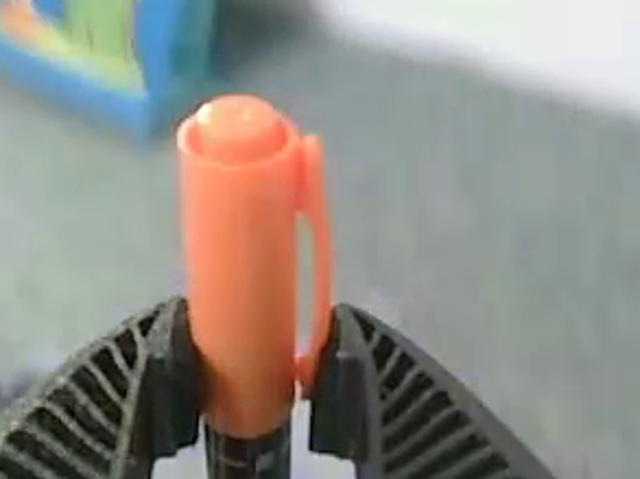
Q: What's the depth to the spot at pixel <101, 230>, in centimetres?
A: 55.5 cm
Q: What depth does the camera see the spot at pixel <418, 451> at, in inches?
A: 4.1 in
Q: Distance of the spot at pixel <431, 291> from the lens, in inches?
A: 19.3 in
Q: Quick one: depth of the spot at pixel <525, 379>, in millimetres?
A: 447 mm
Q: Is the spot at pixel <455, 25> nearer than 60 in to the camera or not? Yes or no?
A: yes
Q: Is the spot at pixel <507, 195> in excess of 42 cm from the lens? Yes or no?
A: yes
